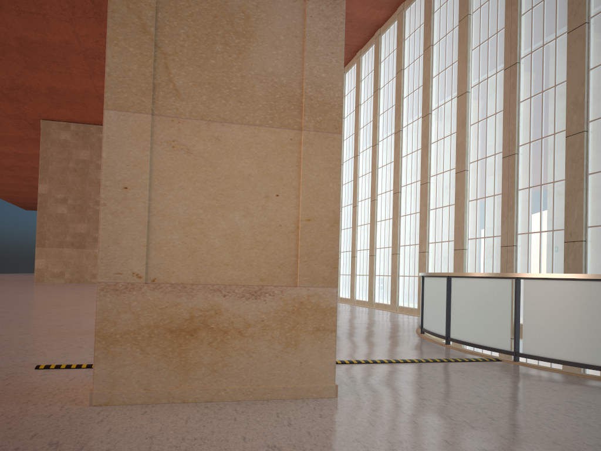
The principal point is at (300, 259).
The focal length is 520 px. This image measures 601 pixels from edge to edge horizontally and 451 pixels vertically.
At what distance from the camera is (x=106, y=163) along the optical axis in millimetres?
6212

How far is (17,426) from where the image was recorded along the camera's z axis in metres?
5.25

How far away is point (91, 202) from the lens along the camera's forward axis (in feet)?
186

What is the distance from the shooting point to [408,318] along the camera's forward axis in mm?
20620

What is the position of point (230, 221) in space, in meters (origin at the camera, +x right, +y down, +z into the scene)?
(-0.89, -0.48, 6.62)

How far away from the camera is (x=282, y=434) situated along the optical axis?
5232mm

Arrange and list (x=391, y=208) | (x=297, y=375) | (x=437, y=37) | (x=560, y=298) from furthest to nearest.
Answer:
(x=391, y=208) → (x=437, y=37) → (x=560, y=298) → (x=297, y=375)

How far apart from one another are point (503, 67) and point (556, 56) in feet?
9.92

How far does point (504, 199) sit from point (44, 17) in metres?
30.1

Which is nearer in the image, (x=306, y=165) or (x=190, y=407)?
(x=190, y=407)

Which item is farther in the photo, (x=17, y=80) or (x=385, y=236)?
(x=17, y=80)

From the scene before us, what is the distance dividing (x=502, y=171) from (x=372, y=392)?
15862 millimetres

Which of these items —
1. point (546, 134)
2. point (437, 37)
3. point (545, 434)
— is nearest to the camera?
point (545, 434)

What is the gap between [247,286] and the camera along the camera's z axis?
21.7ft

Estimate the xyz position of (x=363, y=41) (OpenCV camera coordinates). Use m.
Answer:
(4.19, -14.59, 34.84)

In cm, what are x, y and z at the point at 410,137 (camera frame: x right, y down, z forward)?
(605, -669, 2853)

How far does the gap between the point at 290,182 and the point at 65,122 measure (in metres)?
56.8

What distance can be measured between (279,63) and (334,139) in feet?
3.99

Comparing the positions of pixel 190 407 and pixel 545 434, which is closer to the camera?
pixel 545 434

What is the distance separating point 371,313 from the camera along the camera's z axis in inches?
906

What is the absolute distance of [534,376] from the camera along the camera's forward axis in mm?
8805

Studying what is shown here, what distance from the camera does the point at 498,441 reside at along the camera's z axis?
17.1ft

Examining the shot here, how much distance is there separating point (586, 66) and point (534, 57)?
2.88 meters
